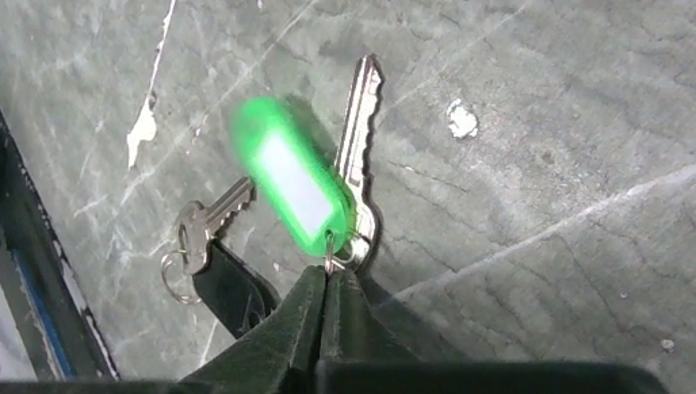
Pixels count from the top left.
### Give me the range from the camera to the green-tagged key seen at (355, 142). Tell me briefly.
About 14.3 centimetres.

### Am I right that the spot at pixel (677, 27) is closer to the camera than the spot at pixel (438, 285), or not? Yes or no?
yes

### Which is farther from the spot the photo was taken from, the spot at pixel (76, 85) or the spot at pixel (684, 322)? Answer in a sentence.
The spot at pixel (76, 85) is further.

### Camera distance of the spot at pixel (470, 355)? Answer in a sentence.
It's about 12.8 centimetres away.

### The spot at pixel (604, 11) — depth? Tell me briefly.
About 9.8 centimetres.

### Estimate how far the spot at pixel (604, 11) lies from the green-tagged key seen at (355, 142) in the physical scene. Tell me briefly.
Around 6.4 centimetres, point to point.

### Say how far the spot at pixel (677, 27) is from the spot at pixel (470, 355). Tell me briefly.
About 7.6 centimetres apart.

